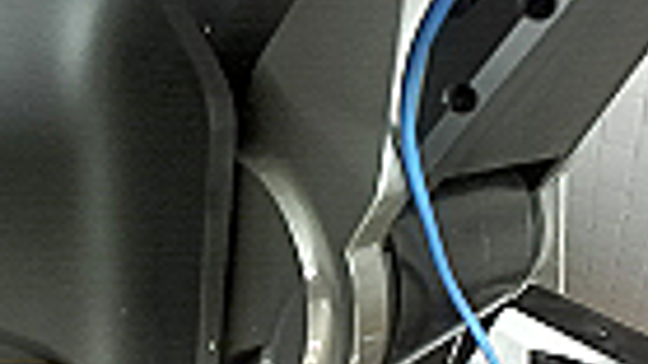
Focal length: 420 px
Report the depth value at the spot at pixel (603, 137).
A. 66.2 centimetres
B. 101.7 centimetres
B
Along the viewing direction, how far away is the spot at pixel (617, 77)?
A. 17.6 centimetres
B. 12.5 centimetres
A
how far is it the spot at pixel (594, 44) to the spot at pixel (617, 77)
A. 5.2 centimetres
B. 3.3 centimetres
A
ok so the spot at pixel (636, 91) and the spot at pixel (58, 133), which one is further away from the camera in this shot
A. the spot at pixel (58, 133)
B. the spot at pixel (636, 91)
B
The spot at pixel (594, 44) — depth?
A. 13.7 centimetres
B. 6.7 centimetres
A
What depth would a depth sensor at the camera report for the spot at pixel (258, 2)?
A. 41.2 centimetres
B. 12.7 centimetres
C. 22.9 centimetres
C
